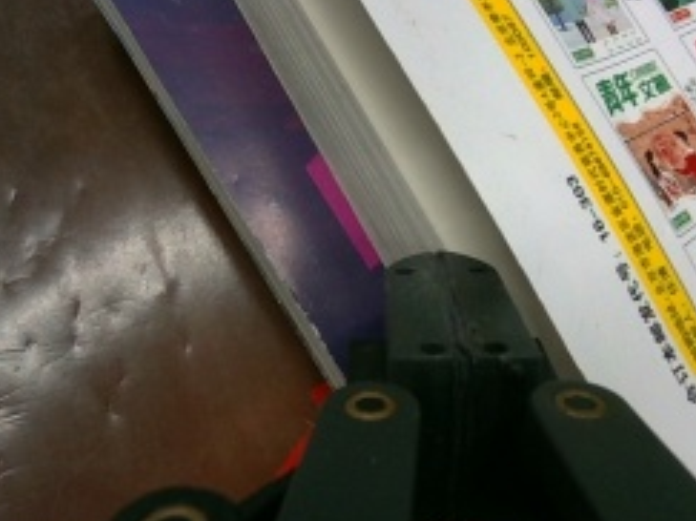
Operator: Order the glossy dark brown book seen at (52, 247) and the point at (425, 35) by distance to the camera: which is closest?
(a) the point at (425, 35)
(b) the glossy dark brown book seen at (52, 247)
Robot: (a)
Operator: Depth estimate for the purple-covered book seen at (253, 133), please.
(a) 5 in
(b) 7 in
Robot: (a)
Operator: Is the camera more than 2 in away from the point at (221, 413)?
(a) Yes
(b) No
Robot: (a)
